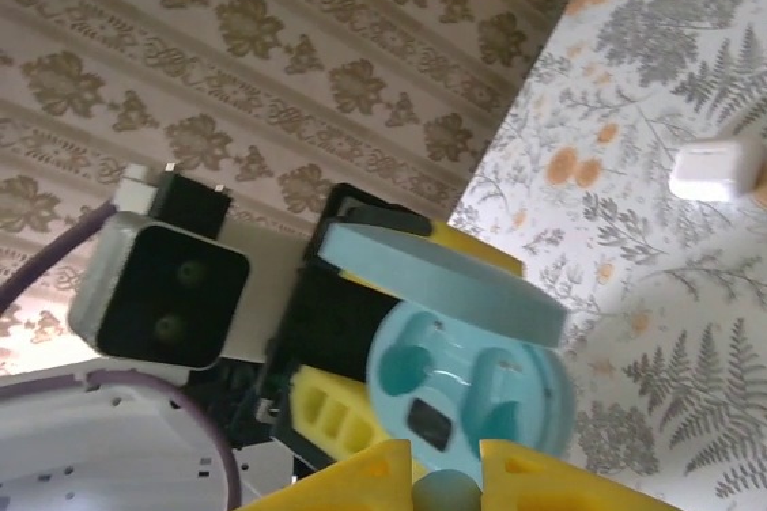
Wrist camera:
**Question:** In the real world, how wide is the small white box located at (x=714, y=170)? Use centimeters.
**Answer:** around 6 centimeters

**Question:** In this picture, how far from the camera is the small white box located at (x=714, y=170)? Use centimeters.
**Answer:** around 35 centimeters

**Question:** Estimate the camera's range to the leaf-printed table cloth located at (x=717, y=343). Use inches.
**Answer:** around 13 inches

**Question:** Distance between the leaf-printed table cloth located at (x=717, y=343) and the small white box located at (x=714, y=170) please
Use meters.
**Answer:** around 0.11 meters

